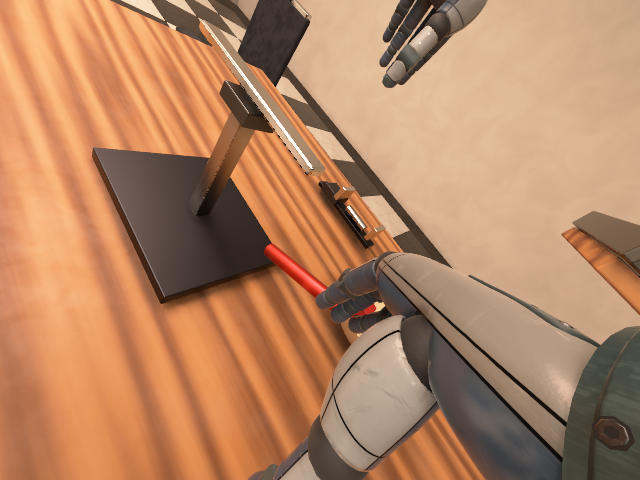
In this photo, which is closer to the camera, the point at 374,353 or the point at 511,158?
the point at 374,353

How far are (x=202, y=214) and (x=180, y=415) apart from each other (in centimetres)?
25.4

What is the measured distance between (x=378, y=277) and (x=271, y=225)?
1.338 ft

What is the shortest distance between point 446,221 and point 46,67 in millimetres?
3657

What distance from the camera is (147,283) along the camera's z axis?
1.002ft

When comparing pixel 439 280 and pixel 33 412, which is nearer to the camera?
pixel 439 280

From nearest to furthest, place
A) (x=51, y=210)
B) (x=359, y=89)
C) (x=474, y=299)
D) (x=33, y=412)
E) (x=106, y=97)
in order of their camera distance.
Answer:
(x=474, y=299) → (x=33, y=412) → (x=51, y=210) → (x=106, y=97) → (x=359, y=89)

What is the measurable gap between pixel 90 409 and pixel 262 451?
16.7 cm

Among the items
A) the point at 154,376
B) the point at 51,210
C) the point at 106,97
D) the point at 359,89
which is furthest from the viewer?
the point at 359,89

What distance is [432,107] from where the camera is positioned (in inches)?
128.85

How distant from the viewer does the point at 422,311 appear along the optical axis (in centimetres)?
7.9

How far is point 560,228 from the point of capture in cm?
275.1

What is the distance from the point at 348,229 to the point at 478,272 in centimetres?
327.6

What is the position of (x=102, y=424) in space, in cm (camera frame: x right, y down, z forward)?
(-18.5, 15.7, 21.9)

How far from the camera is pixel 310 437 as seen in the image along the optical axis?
89 millimetres

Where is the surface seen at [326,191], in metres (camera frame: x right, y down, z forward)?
(0.017, -0.127, 0.675)

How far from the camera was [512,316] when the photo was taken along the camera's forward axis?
62 mm

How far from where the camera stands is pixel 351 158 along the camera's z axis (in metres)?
3.595

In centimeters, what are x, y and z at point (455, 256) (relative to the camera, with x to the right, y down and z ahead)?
(179.1, 21.8, 340.6)

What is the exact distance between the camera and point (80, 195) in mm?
319

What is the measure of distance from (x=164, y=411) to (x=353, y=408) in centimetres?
26.0

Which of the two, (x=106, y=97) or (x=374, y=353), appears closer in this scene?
(x=374, y=353)

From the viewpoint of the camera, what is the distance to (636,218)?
242.5 cm
